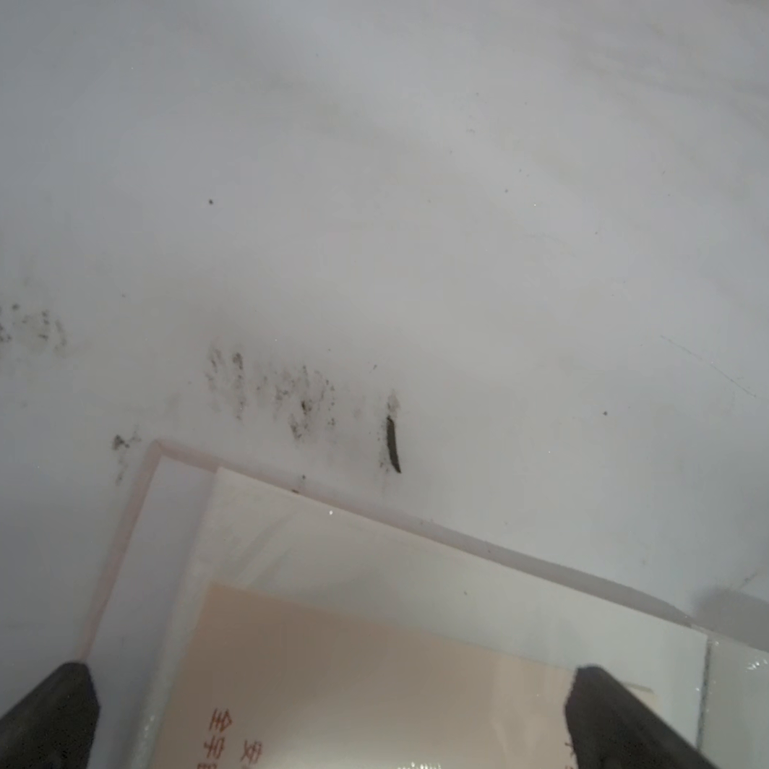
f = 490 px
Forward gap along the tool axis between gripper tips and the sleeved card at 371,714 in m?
0.015 m
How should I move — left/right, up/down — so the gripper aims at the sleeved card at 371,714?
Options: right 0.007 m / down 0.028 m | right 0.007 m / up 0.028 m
right 0.007 m / down 0.028 m
